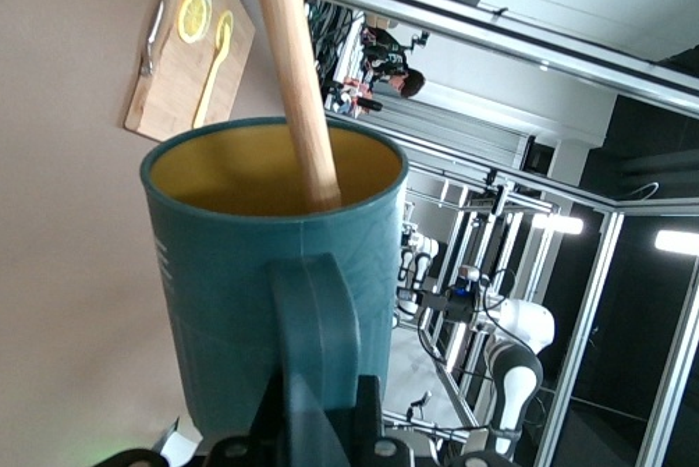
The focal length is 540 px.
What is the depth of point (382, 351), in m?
0.17
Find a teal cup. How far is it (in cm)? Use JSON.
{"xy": [279, 289], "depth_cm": 13.0}
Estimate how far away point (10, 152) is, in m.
0.43
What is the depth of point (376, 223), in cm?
14.5
